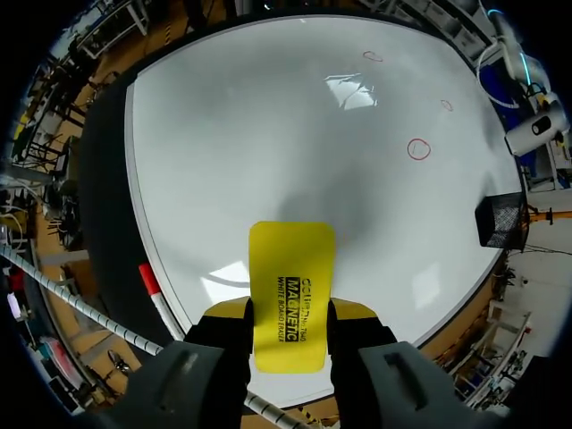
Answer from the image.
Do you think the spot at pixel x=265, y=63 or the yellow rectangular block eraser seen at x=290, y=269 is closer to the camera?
yellow rectangular block eraser seen at x=290, y=269
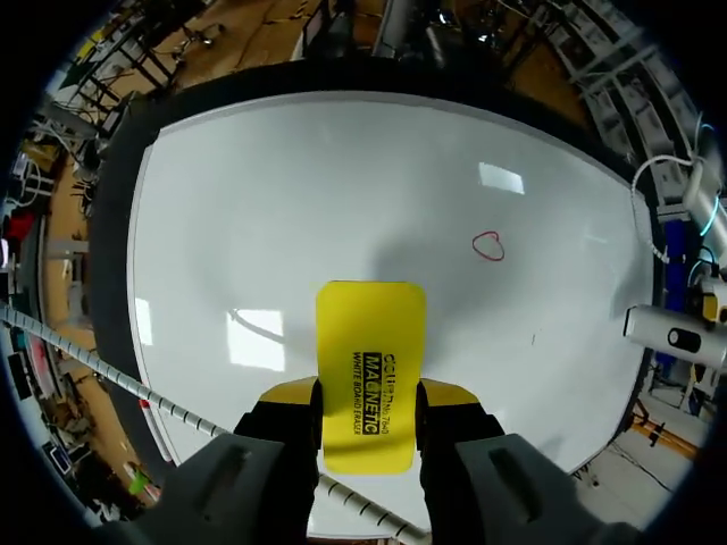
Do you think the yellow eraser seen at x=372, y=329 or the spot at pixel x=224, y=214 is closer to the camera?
yellow eraser seen at x=372, y=329
